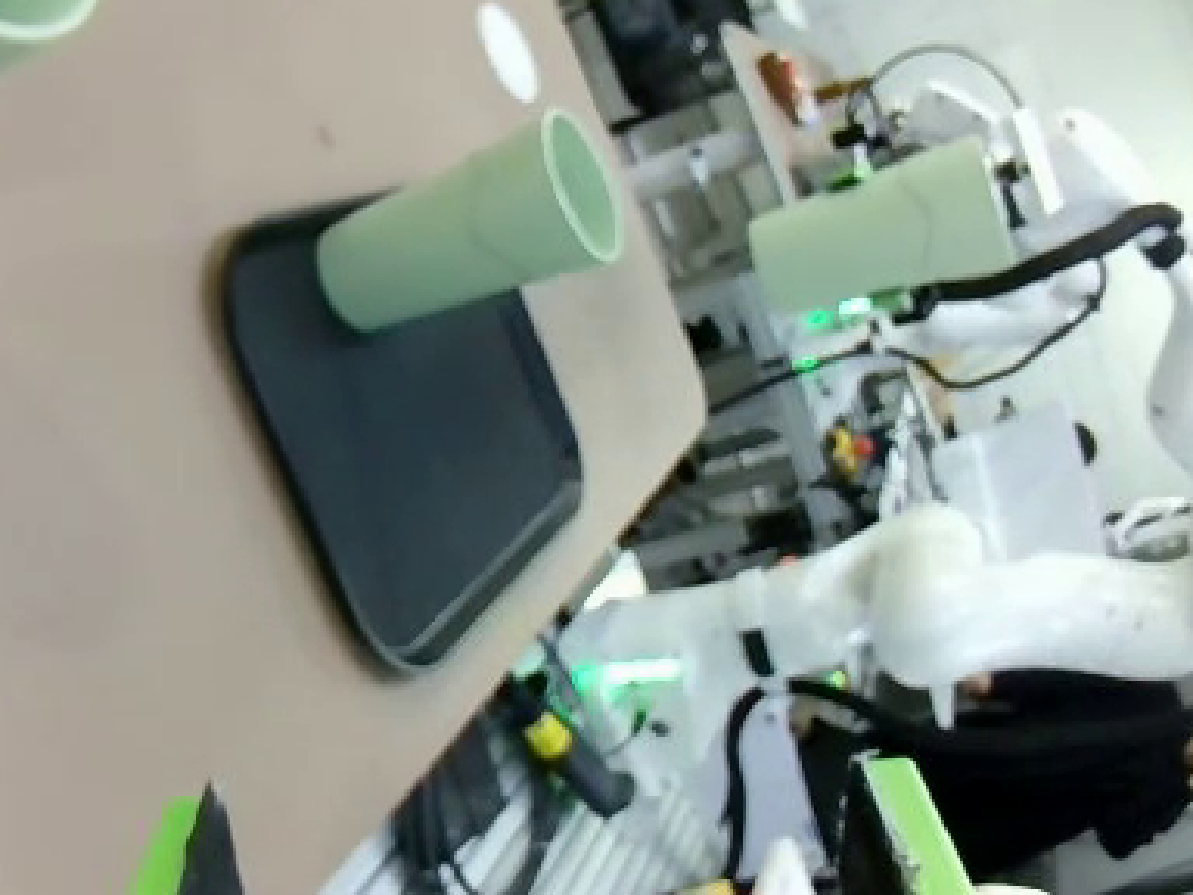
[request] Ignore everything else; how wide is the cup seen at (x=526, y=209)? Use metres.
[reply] 0.070m
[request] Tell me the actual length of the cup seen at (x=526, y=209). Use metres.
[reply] 0.177m
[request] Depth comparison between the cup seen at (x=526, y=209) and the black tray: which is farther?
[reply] the black tray
